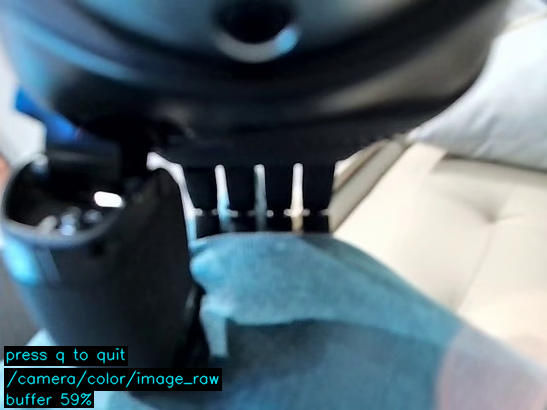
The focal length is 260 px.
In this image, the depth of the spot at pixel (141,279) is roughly 0.06 meters.
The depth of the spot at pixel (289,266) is 0.10 meters.
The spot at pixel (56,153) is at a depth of 0.05 meters.
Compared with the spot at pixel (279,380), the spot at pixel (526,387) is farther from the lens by 0.02 meters.
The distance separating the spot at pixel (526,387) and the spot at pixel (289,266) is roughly 0.11 meters.
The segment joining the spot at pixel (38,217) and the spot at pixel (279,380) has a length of 0.08 meters.
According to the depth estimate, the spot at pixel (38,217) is 0.06 meters from the camera.
